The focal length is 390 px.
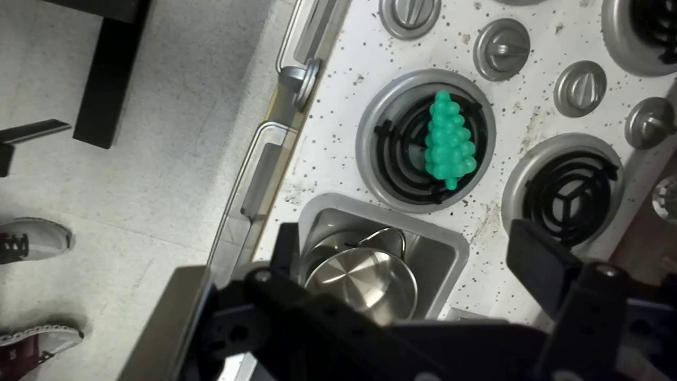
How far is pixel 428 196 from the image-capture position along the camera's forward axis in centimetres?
37.4

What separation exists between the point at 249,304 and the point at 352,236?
11.57 inches

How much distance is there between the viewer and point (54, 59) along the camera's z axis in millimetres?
764

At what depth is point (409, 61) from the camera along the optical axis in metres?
0.345

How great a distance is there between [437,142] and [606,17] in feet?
0.684

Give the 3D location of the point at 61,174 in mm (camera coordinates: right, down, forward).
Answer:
(-603, -38, 847)

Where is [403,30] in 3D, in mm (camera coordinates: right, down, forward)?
(56, -138, 333)

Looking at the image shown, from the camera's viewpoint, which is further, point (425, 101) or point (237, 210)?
point (237, 210)

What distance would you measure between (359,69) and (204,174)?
0.663 meters

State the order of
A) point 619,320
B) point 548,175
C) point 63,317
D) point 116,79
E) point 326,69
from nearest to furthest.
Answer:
point 619,320
point 326,69
point 548,175
point 116,79
point 63,317

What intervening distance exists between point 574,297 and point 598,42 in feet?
1.226

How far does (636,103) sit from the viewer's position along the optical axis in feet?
1.307

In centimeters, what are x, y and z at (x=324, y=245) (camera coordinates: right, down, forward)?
(-1.4, 5.5, 39.7)

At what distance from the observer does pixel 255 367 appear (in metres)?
0.409

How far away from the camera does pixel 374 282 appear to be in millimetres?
428

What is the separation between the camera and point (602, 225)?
0.421 meters

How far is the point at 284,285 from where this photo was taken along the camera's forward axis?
11.1 centimetres

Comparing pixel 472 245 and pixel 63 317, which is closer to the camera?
pixel 472 245

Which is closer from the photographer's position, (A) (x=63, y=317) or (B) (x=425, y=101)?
(B) (x=425, y=101)

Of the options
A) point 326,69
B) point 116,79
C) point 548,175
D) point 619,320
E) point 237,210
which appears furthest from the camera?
point 116,79

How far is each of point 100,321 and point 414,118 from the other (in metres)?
0.985

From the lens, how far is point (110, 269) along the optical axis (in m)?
0.932

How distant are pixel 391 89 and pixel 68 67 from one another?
2.441 ft
